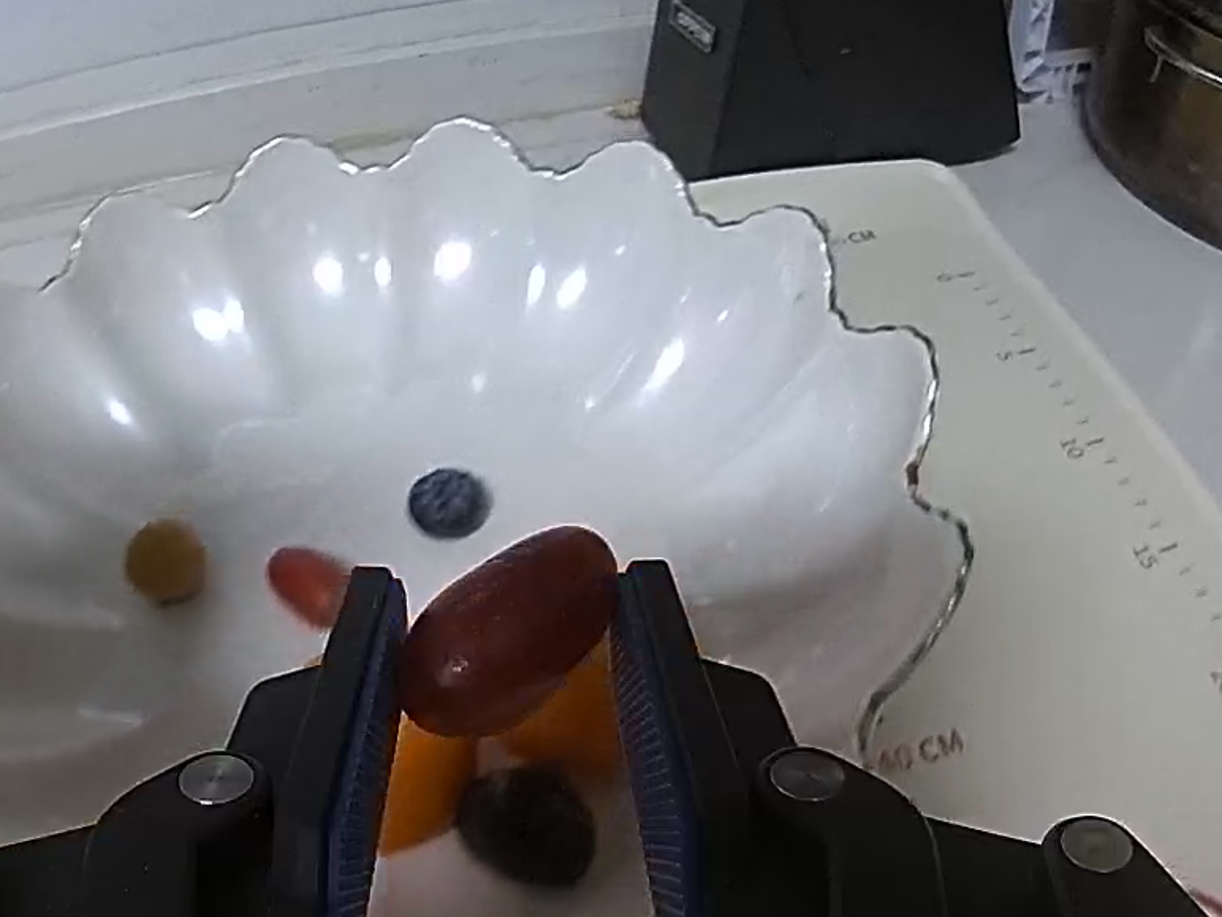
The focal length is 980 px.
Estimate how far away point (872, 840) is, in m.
0.065
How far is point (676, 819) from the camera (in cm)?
7.4
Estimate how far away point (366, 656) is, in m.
0.098
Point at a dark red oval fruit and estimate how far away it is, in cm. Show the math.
Location: (504, 635)
Edges: (458, 579), (561, 682)
Size in the image = sqrt((561 - 458)^2 + (682 - 579)^2) = 146 px
Real size ≈ 1.8 cm
Depth = focal length * real size / size in the image = 980 * 1.8 / 146 = 12.1 cm
